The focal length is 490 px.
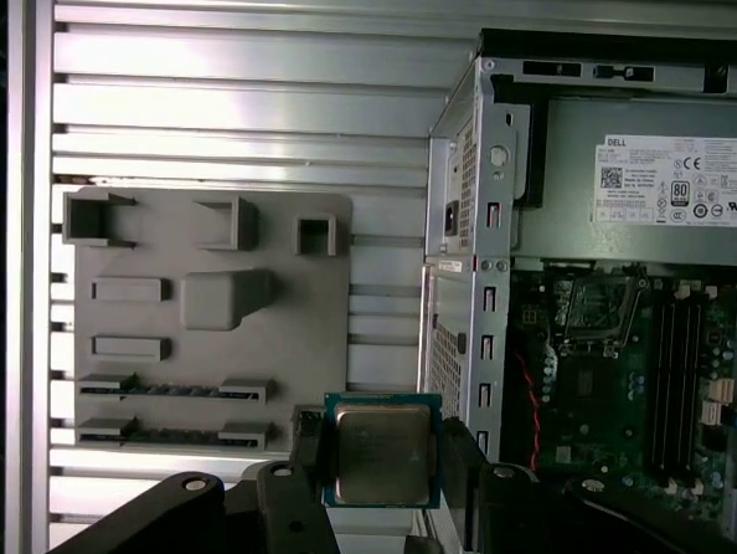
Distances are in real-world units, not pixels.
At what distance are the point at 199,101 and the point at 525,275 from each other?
0.958 ft

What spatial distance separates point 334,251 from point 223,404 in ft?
0.512

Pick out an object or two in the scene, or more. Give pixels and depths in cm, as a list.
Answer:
- cpu (379, 451): 15.3 cm
- bench (217, 97): 39.0 cm
- socket (599, 313): 38.3 cm
- case (467, 283): 23.5 cm

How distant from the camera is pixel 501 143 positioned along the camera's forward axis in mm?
222

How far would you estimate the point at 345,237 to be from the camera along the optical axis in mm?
390

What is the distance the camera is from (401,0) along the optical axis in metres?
0.388

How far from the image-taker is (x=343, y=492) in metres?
0.154

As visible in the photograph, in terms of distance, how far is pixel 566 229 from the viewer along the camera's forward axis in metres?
0.239

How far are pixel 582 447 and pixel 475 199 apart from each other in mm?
266

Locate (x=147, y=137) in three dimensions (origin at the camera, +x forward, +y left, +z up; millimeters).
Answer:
(391, 178, 112)

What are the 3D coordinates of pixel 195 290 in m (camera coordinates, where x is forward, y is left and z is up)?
(0.249, 0.088, -0.007)

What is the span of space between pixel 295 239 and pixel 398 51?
0.572 ft

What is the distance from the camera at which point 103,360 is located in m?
0.386

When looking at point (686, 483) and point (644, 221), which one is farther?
point (686, 483)

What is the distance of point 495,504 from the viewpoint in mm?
97

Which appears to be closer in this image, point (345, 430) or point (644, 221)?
point (345, 430)

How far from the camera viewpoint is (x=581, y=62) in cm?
22.6
